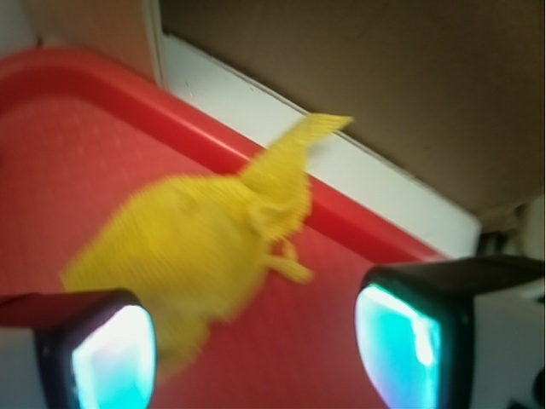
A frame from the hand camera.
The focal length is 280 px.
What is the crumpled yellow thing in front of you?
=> It looks like a piece of yellow cloth.
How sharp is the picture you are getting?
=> Rather blurry
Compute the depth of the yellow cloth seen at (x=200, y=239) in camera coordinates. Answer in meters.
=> That's 0.093 meters.
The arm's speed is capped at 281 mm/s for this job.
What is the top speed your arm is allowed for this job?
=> 281 mm/s
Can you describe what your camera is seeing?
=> A crumpled yellow cloth lies on a red tray with a raised rim, with the two glowing blue-green tips of a gripper at the lower edges and a brown, cardboard-like surface behind.
